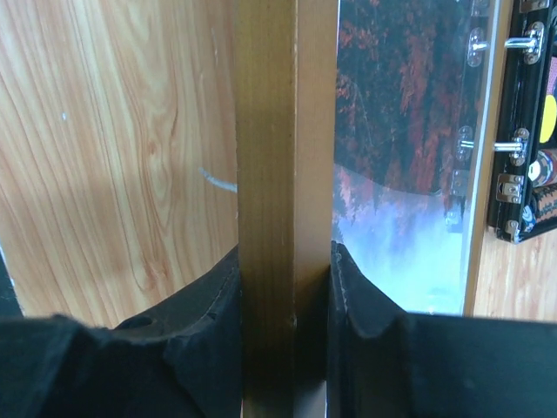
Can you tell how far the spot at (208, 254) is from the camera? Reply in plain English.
From where the picture was taken, the spot at (208, 254) is about 22.8 centimeters away.
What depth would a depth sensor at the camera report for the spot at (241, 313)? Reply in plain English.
The depth of the spot at (241, 313) is 10.9 centimeters.
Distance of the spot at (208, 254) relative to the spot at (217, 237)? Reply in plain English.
Between the spot at (217, 237) and the spot at (208, 254), the distance is 1.2 centimeters.
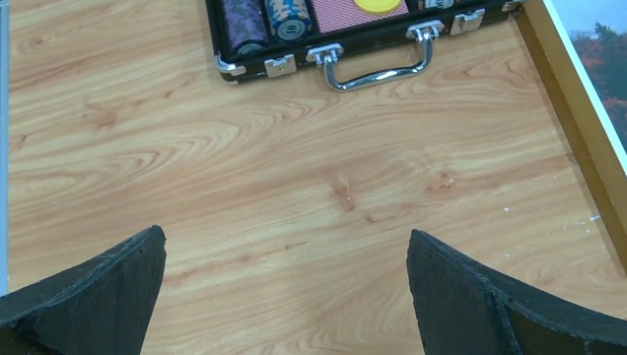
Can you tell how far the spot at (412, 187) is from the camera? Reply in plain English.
From where the picture was taken, the spot at (412, 187) is about 38.6 centimeters away.
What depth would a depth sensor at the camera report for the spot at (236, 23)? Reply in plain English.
The depth of the spot at (236, 23) is 40.5 centimeters.
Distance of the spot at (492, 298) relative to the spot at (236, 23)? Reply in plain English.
Between the spot at (236, 23) and the spot at (492, 298), the distance is 37.5 centimeters.
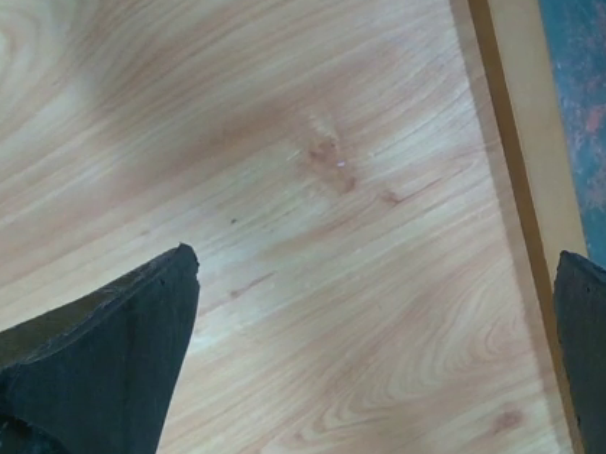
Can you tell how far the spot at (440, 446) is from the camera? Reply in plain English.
From where the picture was taken, the spot at (440, 446) is about 31.6 centimeters away.
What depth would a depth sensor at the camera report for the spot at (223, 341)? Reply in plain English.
The depth of the spot at (223, 341) is 27.6 centimeters.
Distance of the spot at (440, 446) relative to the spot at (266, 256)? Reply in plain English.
Between the spot at (266, 256) and the spot at (440, 446), the distance is 14.0 centimeters.
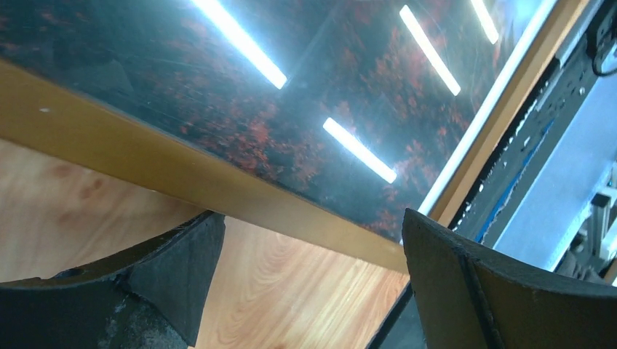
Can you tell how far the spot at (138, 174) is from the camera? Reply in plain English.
From where the picture was taken, the spot at (138, 174) is about 12.3 centimeters away.
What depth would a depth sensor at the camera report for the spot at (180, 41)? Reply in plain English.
The depth of the spot at (180, 41) is 11.9 centimeters.
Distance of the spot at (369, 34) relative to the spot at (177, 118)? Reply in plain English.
Between the spot at (177, 118) and the spot at (369, 34), the distance is 10.8 centimeters.
